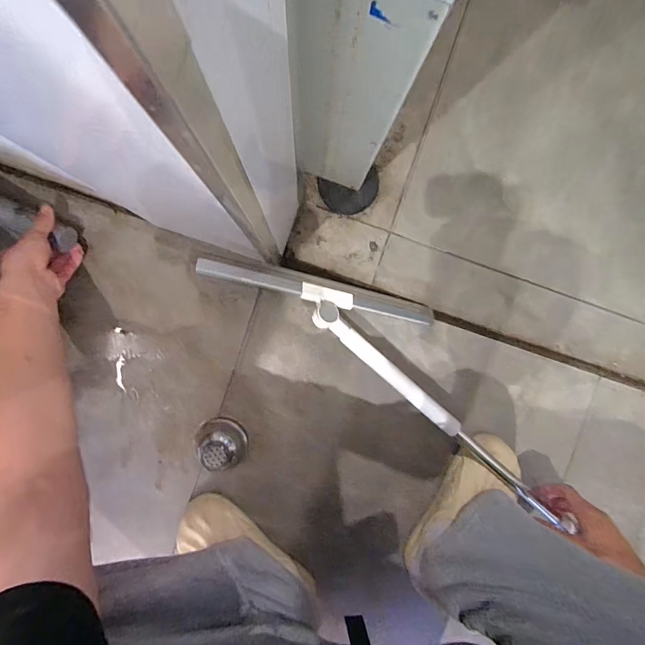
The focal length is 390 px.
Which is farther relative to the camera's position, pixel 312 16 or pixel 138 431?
pixel 138 431

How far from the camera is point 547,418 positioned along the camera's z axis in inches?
26.38

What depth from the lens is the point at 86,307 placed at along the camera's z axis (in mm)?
617

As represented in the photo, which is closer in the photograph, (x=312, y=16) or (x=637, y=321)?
(x=312, y=16)

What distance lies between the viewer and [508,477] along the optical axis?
1.972ft

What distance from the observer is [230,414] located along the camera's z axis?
0.64 meters

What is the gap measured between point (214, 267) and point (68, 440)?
25.4 centimetres

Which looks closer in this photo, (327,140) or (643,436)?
(327,140)

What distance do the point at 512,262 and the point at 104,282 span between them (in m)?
0.68

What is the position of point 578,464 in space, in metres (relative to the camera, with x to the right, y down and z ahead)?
(0.445, 0.247, 0.681)

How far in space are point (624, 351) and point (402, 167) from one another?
1.619ft

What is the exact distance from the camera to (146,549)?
64.0 cm

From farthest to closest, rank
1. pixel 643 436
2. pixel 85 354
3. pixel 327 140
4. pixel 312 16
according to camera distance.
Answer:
pixel 643 436 → pixel 85 354 → pixel 327 140 → pixel 312 16

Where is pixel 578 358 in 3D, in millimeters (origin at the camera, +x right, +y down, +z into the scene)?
(432, 61, 662)

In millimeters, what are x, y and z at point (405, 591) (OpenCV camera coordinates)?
(136, 439, 642)

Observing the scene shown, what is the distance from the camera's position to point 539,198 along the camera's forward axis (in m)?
0.66

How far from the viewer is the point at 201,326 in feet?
2.12

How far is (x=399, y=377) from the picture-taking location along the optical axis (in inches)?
22.69

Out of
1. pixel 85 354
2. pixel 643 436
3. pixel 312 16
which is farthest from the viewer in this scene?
pixel 643 436

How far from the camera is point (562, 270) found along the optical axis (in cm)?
66.2

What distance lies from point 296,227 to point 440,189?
0.25m

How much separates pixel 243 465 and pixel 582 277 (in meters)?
0.65

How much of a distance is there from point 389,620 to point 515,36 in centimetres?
96.4
